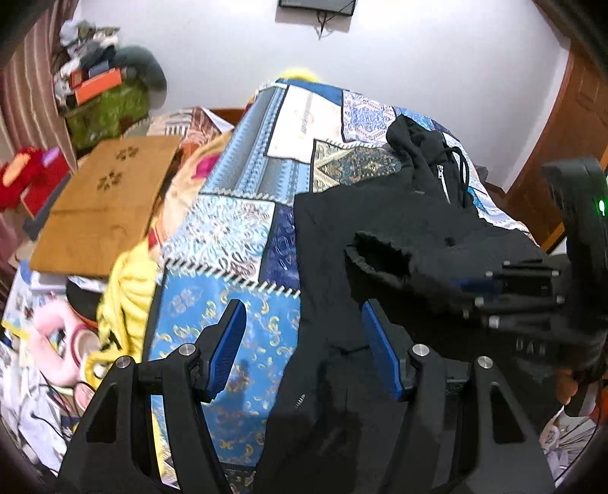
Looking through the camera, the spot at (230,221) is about 28.9 centimeters away.
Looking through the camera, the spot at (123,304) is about 20.9 centimeters away.
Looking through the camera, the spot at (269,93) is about 51.2 centimeters away.
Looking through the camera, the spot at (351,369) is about 18.6 centimeters away.
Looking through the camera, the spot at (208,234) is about 26.2 centimeters away.
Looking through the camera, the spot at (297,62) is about 104.2 centimeters away.
